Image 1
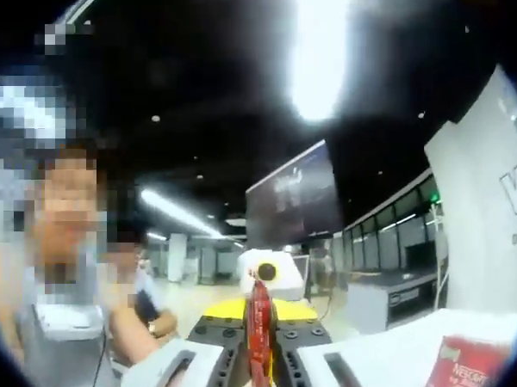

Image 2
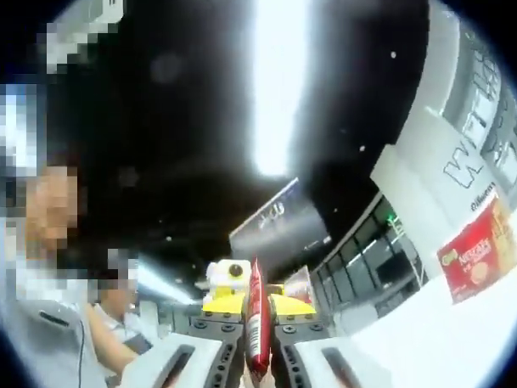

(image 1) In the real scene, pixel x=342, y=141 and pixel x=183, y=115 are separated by 6.5 ft, point to point.
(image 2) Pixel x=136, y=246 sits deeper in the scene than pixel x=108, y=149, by 4.1 ft.
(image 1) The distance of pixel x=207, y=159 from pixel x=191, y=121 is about 2.5 ft.
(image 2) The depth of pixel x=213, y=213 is 8.9 ft.
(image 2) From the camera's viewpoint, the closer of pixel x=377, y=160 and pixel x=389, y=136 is pixel x=389, y=136.
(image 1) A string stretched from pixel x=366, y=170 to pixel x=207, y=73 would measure 8.8 ft.
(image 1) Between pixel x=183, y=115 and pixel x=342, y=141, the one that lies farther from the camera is pixel x=342, y=141.
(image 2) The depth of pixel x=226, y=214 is 9.1 ft.
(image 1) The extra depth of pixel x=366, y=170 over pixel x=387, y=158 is 1.2 ft.
